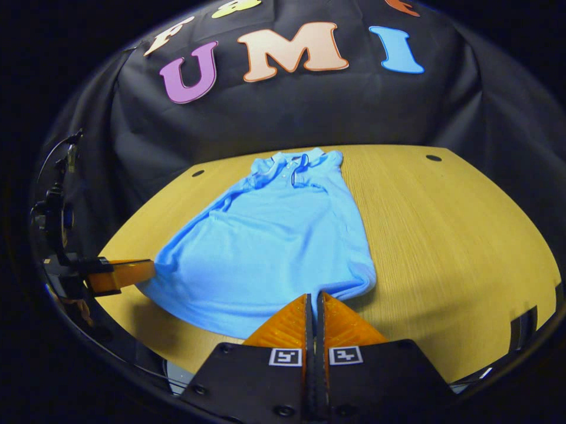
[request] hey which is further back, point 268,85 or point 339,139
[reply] Point 339,139.
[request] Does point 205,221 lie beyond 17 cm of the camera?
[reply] Yes.
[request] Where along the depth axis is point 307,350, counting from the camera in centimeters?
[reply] Approx. 6.9 cm.
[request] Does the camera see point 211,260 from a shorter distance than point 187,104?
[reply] Yes.
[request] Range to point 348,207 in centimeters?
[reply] Approx. 30.6 cm.
